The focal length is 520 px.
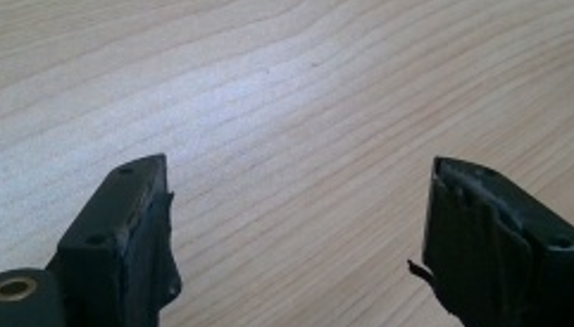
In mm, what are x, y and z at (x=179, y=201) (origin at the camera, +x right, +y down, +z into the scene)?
(-31, 11, 147)

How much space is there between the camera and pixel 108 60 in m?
0.151

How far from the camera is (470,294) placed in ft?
0.301

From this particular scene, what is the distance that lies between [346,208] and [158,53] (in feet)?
0.256

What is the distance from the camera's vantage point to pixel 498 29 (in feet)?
0.786

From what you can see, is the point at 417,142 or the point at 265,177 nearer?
the point at 265,177

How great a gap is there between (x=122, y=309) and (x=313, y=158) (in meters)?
0.110

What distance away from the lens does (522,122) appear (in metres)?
0.226

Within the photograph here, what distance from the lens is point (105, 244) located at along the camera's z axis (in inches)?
2.65

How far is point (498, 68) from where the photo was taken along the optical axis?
23.1 cm

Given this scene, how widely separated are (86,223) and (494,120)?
0.186 m

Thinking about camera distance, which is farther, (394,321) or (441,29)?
(441,29)

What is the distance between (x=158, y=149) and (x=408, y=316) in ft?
0.315

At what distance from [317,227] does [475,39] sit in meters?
0.121

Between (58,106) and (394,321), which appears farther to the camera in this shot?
(394,321)

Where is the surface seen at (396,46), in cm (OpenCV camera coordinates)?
(4.2, -4.5, 20.7)

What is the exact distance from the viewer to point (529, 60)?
242 mm

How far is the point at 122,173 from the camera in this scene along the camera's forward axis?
9.2 centimetres

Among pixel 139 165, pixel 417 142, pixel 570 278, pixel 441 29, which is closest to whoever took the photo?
pixel 570 278

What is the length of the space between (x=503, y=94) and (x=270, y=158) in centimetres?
11.8

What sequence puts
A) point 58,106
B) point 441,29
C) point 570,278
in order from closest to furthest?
1. point 570,278
2. point 58,106
3. point 441,29

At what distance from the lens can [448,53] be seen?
0.219 metres

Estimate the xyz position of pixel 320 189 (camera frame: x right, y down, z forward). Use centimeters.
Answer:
(1.0, 0.9, 17.0)
